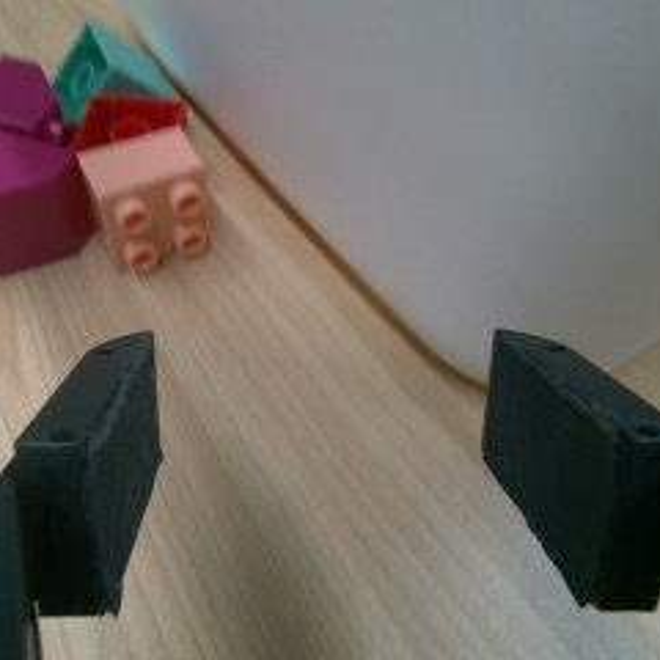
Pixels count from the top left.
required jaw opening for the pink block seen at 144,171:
31 mm.
